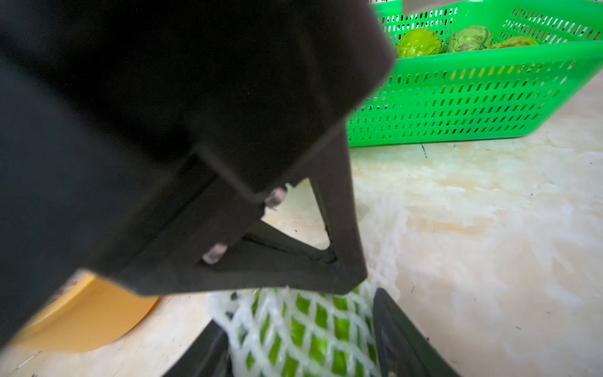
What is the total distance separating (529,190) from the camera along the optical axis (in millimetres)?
190

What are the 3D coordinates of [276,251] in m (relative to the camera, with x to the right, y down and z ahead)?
(-0.010, 0.022, 0.076)

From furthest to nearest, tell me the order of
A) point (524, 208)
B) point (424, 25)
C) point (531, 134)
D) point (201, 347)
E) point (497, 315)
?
point (424, 25) → point (531, 134) → point (524, 208) → point (497, 315) → point (201, 347)

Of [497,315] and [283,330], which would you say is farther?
[497,315]

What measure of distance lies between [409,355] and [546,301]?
0.455ft

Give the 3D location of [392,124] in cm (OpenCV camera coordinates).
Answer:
(9.3, -6.0, 22.3)

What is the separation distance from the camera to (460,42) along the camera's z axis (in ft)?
0.99

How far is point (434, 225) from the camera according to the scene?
179 millimetres

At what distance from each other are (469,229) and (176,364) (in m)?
0.20

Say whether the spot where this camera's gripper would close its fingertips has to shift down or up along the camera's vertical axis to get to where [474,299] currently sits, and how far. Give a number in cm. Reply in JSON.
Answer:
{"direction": "down", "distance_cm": 2.0}

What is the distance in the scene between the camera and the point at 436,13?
33.9cm

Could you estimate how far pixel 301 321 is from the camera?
87 millimetres

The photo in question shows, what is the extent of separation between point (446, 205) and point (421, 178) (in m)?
0.04

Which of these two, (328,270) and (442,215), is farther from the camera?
(442,215)

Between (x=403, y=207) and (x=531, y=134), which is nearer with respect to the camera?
(x=403, y=207)

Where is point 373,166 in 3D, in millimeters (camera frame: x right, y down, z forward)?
(78, -19, 237)

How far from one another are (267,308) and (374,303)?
0.156ft

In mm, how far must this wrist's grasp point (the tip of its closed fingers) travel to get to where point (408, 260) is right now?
104

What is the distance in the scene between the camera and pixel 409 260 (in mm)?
162

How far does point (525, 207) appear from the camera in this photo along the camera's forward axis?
179 mm

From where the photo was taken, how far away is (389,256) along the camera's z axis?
0.17 meters

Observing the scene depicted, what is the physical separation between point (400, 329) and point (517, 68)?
216 millimetres

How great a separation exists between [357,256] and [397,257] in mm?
101

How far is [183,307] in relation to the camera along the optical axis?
6.30 inches

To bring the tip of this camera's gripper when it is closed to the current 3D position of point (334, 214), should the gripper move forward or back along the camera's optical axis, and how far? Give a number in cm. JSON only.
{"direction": "back", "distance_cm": 3.0}

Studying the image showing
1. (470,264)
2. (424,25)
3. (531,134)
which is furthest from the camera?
(424,25)

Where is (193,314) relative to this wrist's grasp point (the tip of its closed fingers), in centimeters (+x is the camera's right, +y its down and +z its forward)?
(-8.2, 3.8, 6.0)
